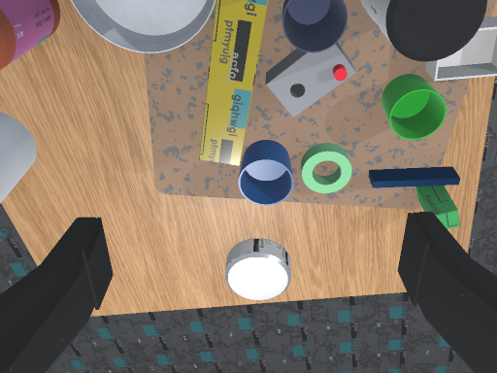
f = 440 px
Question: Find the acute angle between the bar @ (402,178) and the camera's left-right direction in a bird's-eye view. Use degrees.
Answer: 4 deg.

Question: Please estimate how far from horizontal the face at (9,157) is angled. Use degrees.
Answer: 89 deg.

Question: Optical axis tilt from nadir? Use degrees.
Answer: 34 deg.

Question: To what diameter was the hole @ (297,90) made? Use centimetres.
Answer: 1.4 cm.

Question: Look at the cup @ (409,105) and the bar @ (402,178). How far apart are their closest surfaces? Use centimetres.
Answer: 6.2 cm.

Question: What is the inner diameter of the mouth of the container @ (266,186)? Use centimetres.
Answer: 5.5 cm.

